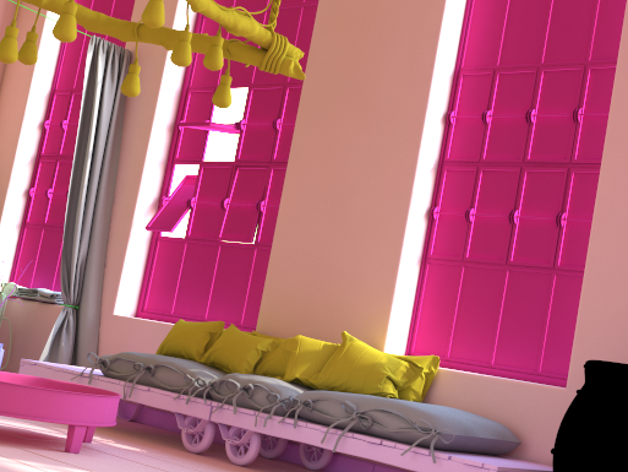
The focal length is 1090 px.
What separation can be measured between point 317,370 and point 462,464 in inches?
54.2

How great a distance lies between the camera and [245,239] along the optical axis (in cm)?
756

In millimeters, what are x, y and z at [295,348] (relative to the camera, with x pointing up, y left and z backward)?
(-631, 100, -6108)

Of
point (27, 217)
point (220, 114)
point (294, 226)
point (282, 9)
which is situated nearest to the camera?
point (294, 226)

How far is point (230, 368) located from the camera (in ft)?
21.0

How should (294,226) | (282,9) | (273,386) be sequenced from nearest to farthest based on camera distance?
(273,386) < (294,226) < (282,9)

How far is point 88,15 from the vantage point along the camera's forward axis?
19.4 ft

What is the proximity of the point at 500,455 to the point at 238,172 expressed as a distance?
125 inches

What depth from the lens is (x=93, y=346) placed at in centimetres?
811

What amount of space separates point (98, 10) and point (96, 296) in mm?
2691

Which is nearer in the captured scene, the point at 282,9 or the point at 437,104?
the point at 437,104

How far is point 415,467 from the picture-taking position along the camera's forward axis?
4.97 metres

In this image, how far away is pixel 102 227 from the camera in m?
8.30

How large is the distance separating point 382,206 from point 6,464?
2.83 metres

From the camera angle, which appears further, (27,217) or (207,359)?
(27,217)

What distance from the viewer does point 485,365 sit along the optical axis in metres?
6.04

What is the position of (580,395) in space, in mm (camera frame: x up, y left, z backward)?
(-708, -1184, -4733)

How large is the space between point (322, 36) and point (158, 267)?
2.21 meters

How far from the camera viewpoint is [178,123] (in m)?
8.35

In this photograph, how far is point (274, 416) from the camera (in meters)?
5.66

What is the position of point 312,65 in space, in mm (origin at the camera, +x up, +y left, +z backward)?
(1122, 4, -7206)

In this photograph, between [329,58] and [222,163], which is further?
[222,163]

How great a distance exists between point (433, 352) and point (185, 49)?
90.2 inches
